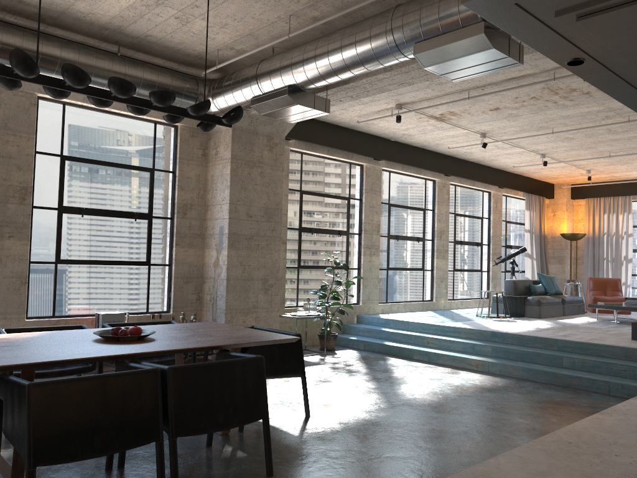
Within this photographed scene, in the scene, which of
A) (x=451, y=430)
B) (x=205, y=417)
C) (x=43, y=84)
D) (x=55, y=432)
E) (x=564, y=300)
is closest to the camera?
(x=55, y=432)

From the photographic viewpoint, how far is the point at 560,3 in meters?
0.72

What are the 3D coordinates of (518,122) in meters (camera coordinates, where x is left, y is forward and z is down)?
(-3.16, 8.73, -1.84)

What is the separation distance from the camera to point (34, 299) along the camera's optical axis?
624cm

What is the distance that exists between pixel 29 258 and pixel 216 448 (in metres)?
3.58

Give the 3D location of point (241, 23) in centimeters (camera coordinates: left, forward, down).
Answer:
(80, 569, -222)

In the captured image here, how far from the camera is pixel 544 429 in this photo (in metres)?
4.69

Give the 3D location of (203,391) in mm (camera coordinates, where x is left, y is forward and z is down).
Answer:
(684, 3268, 905)

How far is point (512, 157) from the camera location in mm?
11439

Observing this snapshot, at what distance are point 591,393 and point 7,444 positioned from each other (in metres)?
5.67

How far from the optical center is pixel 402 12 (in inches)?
182

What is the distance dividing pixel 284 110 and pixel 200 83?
134cm

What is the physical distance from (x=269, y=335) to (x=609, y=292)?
1028 cm

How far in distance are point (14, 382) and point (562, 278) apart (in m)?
14.2

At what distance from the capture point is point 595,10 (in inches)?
28.4

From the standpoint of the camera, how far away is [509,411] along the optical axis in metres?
5.25

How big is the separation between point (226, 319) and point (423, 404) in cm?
295

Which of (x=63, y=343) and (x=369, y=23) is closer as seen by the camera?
(x=63, y=343)

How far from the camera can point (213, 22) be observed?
5.69 metres

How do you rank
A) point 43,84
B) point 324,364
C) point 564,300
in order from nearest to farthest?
1. point 43,84
2. point 324,364
3. point 564,300

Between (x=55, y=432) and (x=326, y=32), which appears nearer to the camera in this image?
(x=55, y=432)

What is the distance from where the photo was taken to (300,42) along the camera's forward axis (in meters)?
6.14

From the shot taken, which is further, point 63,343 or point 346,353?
point 346,353
